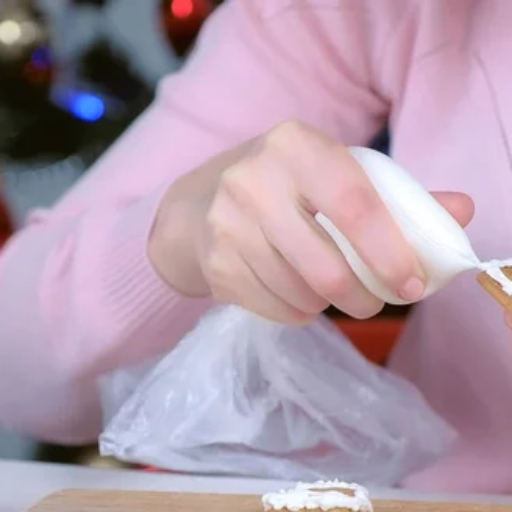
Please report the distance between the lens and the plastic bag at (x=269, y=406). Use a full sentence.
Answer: The range from the camera to the plastic bag at (x=269, y=406) is 106.1 centimeters.
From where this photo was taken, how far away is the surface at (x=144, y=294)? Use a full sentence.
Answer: From the lens, the surface at (x=144, y=294) is about 109.6 centimeters away.
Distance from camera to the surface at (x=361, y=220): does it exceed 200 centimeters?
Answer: No.
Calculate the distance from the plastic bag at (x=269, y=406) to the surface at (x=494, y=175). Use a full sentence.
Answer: The real-world distance between the plastic bag at (x=269, y=406) and the surface at (x=494, y=175) is approximately 18.3 centimeters.
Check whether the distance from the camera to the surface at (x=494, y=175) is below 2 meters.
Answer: Yes.
